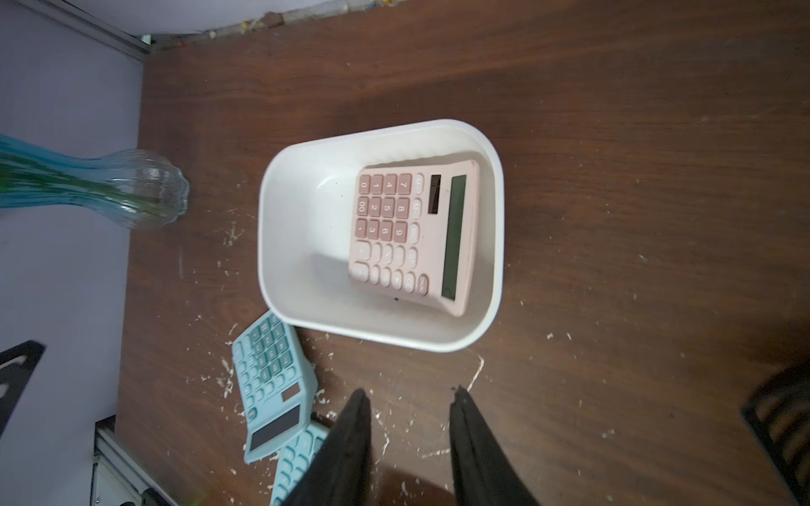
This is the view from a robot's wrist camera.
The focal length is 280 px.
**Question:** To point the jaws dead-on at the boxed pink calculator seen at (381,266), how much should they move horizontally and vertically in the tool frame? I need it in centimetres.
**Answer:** 2.8 cm left; 5.5 cm down.

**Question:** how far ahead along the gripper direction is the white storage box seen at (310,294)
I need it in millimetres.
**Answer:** 194 mm.

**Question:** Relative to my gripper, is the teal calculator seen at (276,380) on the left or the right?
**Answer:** Left.

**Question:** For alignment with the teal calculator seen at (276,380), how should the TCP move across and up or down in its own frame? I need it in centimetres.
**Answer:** 16.0 cm left; 20.2 cm down.

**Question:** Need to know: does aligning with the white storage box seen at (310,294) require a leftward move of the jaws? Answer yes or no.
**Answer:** Yes.

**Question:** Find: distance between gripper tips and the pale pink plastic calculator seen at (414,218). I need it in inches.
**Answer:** 7.2 in.

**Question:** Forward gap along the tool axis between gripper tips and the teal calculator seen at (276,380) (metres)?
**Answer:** 0.176 m.

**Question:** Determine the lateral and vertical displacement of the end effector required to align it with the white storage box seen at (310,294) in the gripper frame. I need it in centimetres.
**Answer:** 10.8 cm left; 9.6 cm down.

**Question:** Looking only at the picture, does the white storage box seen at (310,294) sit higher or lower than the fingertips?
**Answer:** Higher.

